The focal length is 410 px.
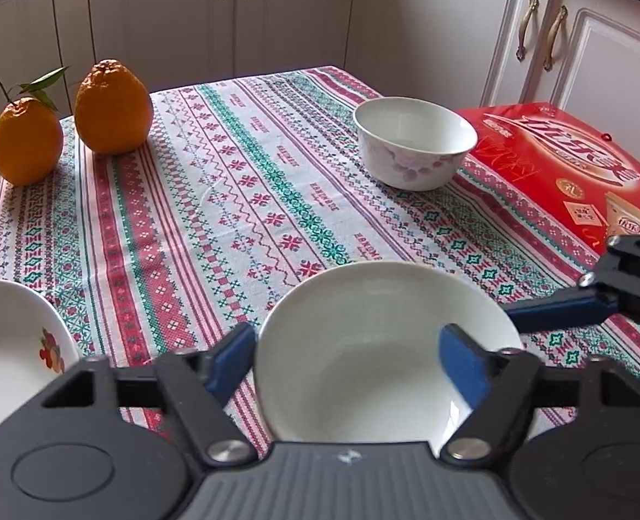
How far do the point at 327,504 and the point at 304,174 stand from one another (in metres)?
0.330

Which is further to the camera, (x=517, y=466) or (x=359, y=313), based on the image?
(x=359, y=313)

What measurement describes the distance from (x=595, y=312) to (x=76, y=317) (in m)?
0.288

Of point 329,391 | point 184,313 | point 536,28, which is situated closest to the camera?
point 329,391

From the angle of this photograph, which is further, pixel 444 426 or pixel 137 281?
pixel 137 281

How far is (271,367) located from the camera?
14.2cm

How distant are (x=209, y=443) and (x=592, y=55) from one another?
0.832 metres

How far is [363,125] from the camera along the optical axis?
351mm

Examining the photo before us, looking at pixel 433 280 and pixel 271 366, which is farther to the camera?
pixel 433 280

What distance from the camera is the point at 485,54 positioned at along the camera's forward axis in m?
0.763

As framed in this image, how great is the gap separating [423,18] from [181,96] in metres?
0.710

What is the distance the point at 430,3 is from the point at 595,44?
435 mm

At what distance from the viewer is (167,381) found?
8.5 centimetres

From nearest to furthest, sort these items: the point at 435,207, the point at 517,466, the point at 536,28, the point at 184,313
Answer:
the point at 517,466
the point at 184,313
the point at 435,207
the point at 536,28

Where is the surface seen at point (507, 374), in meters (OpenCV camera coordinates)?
(0.045, 0.029, 0.089)

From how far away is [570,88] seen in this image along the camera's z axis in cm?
63.8

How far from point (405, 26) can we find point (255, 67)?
0.435 meters

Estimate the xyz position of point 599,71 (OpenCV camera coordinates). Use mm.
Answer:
(515, -344, 566)

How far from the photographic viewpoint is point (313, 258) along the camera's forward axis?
287 mm

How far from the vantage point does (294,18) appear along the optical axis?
1012 mm

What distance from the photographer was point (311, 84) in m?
0.513

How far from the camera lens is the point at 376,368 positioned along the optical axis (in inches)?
6.99

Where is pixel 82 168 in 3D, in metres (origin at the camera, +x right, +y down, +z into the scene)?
(-0.234, -0.085, 0.344)
